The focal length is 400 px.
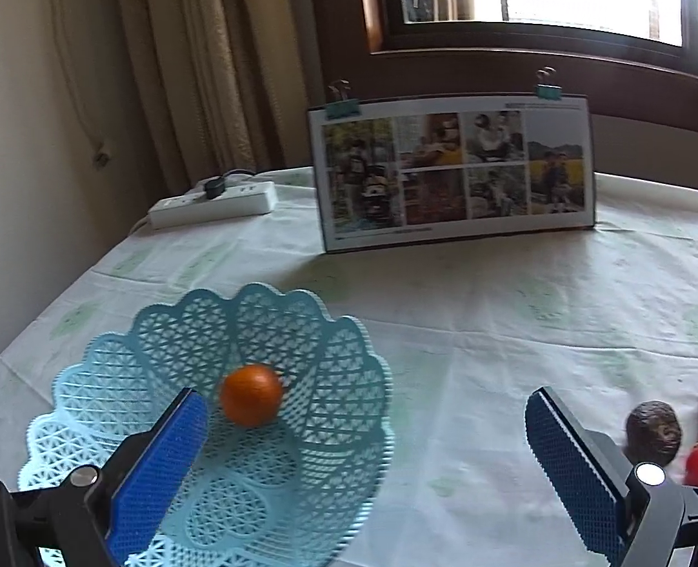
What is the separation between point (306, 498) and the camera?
0.599 feet

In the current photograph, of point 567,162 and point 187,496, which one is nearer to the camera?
point 187,496

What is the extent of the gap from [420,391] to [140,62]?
0.84 meters

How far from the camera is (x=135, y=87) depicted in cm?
72.2

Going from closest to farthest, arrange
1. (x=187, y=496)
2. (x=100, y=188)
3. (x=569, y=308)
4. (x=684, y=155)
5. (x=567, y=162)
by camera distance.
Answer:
(x=187, y=496) → (x=569, y=308) → (x=567, y=162) → (x=684, y=155) → (x=100, y=188)

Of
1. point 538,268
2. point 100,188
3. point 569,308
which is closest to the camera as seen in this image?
point 569,308

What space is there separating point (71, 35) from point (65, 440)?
800 millimetres

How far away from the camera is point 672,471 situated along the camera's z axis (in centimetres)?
14.9

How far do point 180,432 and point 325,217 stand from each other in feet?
1.01

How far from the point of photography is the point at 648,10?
54.0 cm

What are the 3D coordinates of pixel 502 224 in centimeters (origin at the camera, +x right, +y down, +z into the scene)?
(15.3, -5.9, 37.5)

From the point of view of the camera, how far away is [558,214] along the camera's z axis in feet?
1.21

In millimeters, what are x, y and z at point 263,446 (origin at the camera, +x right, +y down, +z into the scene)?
(-51, 95, 215)

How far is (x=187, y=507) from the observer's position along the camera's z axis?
18.3 centimetres

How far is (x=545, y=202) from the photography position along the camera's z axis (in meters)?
0.36

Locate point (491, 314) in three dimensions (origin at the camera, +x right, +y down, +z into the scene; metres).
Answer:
(0.108, 0.024, 0.287)

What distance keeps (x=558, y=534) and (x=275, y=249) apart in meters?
0.36

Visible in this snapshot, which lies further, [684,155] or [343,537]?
[684,155]

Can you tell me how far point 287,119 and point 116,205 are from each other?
0.42 m

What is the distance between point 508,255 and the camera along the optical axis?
34.8cm

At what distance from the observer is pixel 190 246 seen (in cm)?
45.4

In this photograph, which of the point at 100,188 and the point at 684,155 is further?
the point at 100,188

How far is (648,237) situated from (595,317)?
0.17 m
